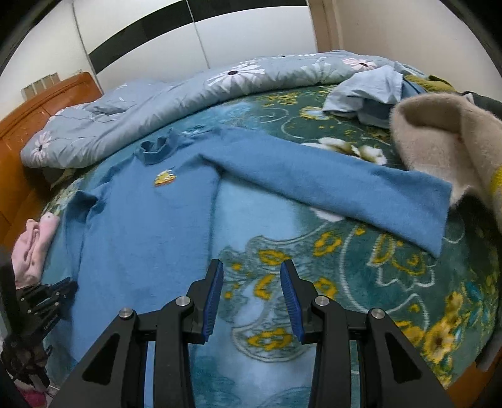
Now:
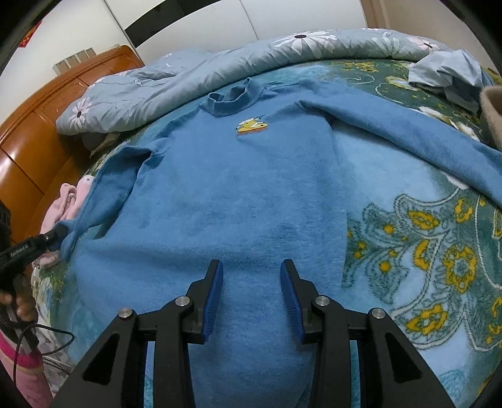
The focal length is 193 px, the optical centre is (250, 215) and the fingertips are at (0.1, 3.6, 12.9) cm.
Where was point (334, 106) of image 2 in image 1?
[220, 159]
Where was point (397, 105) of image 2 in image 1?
[291, 144]
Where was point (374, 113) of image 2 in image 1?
[251, 161]
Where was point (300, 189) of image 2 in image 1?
[182, 235]
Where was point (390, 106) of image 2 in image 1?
[279, 148]
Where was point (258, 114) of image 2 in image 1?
[172, 165]
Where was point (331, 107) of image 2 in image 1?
[218, 160]
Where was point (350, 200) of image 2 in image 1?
[213, 244]
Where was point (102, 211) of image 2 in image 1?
[65, 252]
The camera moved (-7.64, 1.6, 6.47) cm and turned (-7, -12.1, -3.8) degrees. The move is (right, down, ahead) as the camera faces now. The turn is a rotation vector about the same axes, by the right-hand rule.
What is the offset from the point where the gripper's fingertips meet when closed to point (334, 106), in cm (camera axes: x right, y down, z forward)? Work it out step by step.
Same point in image 1: (220, 159)
Lens distortion: too large to triangulate
Estimated depth ≈ 17.9 cm
Right of the camera ≈ 9.6 cm
Down from the camera ≈ -12.4 cm
Offset = (right, down, depth) - fingertips = (9.6, -12.4, 17.9) - (0.1, 3.6, 12.9) = (9.5, -16.0, 5.0) cm
Between the fingers? no
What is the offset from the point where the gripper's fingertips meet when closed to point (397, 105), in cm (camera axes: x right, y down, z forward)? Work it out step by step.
Same point in image 1: (291, 144)
Lens distortion: too large to triangulate
Estimated depth ≈ 16.2 cm
Right of the camera ≈ 19.0 cm
Down from the camera ≈ -14.1 cm
Offset = (right, down, depth) - fingertips = (19.0, -14.1, 16.2) - (0.1, 3.6, 12.9) = (18.9, -17.7, 3.3) cm
Between the fingers? no
